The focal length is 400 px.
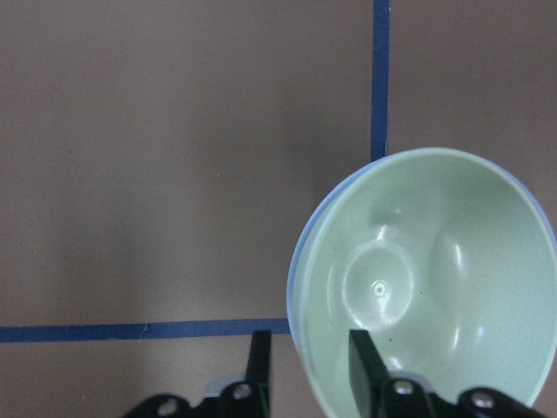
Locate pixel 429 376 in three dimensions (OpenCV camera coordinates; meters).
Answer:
(0.081, 0.091, 0.220)

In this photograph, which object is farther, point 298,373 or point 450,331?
point 298,373

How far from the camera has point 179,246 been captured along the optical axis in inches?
9.54

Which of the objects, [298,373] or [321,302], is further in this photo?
[298,373]

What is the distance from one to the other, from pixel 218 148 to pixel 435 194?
12.3 centimetres

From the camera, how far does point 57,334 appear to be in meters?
0.24

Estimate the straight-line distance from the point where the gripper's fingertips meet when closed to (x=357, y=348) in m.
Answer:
0.03

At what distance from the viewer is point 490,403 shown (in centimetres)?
10.2

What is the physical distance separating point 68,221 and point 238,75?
0.13m

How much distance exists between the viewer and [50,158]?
0.765 feet

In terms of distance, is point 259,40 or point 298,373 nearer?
point 259,40

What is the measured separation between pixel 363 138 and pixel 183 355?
6.76 inches

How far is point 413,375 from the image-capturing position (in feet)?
0.45

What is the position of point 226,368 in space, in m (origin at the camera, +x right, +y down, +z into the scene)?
(-0.033, 0.099, 0.251)

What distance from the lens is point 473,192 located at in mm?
203

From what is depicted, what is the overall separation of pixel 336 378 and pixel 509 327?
9.3cm

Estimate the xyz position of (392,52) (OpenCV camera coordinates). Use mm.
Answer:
(66, -92, 238)

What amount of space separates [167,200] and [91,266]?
0.196 feet

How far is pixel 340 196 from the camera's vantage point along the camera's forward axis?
19.5 centimetres

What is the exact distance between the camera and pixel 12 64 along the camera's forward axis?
0.745 feet

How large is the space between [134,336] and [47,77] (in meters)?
0.16

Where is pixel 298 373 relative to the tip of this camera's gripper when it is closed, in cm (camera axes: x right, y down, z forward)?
(-0.1, 4.5, 9.4)

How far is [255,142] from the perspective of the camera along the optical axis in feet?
0.78

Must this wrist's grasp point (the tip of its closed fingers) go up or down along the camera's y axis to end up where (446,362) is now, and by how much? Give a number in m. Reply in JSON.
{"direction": "down", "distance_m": 0.027}

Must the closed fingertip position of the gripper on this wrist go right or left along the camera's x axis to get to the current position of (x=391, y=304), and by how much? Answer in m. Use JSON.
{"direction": "right", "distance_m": 0.053}
